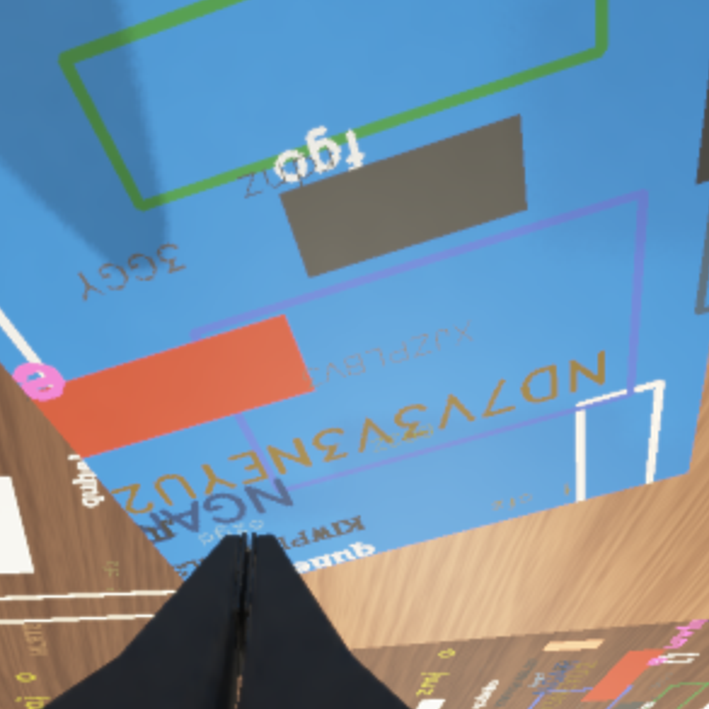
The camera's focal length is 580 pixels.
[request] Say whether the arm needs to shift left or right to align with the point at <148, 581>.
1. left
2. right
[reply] 1. left
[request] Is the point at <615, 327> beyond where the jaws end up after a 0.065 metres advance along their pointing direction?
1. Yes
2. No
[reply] 2. No
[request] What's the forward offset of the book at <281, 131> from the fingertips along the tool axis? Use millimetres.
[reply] 11 millimetres.
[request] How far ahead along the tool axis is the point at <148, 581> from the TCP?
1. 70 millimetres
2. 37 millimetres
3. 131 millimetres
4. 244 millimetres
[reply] 1. 70 millimetres
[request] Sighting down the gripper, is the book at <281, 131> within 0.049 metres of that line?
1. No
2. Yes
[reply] 1. No
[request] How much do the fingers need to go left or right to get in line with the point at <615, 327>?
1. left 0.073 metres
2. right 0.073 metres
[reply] 2. right 0.073 metres
